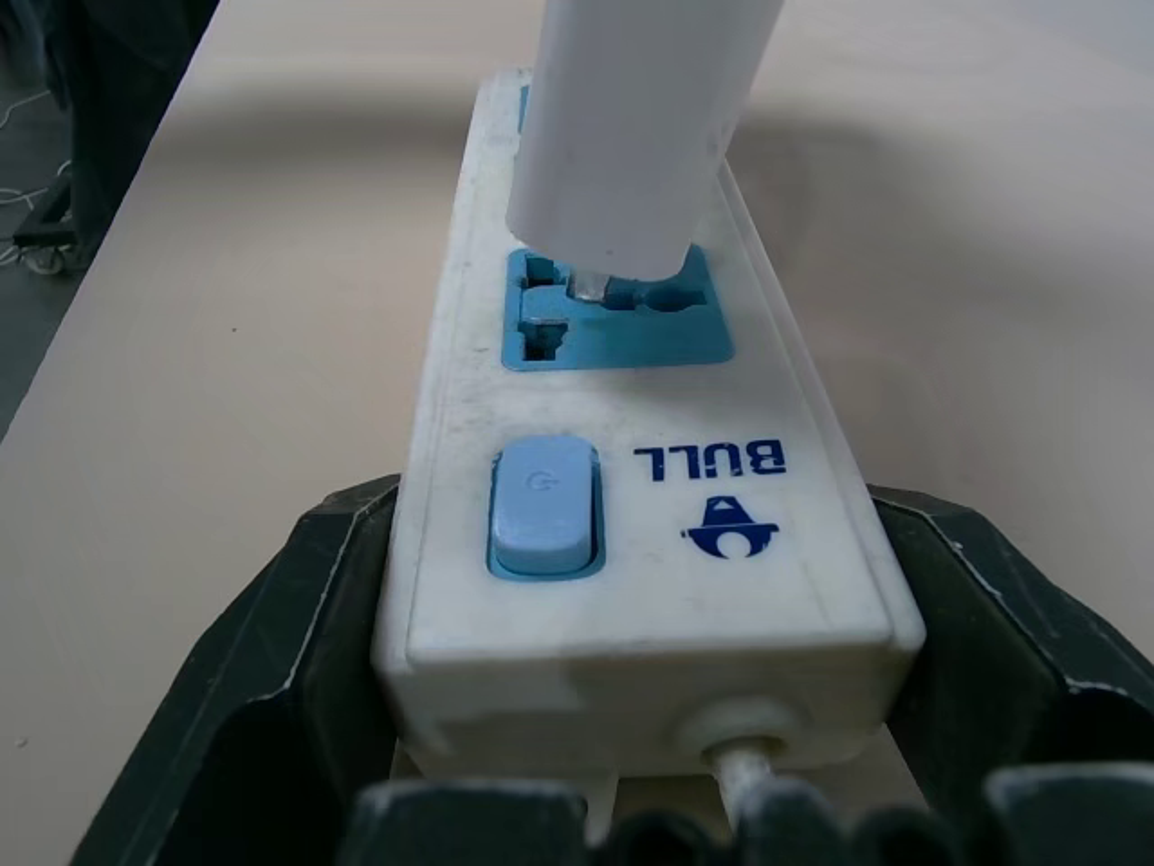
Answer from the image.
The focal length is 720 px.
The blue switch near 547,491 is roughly 11 millimeters across.
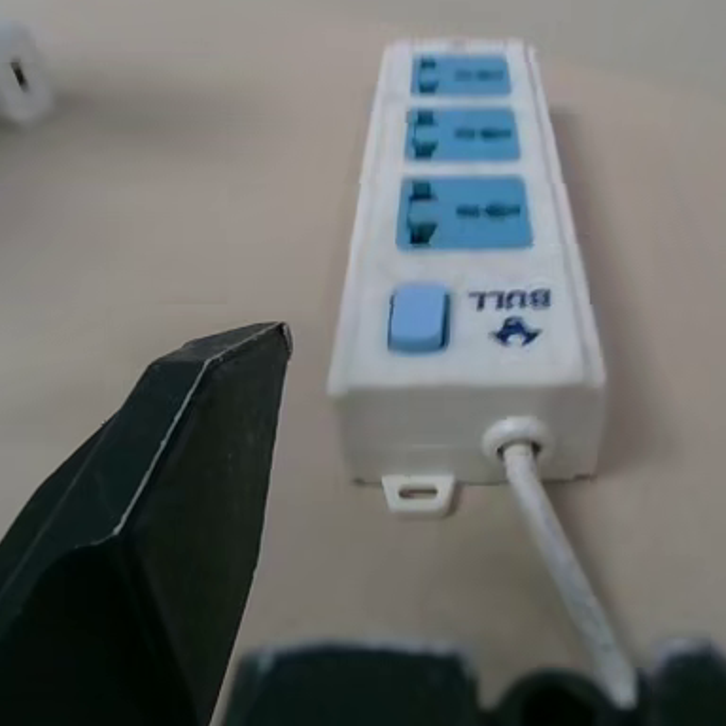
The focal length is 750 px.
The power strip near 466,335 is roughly 60 millimeters across.
